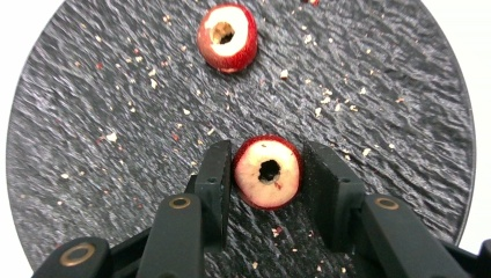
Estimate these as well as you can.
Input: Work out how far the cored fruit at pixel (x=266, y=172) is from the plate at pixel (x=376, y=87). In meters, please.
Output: Approximately 0.067 meters
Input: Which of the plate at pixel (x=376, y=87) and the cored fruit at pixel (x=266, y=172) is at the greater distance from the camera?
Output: The plate
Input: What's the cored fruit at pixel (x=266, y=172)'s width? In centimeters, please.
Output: Approximately 2.2 centimeters
